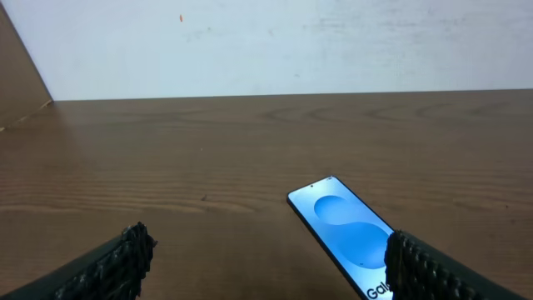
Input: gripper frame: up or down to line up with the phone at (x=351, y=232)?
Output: Down
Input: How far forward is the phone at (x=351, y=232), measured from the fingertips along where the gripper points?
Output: 146 millimeters
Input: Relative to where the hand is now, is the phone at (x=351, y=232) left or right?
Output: Right
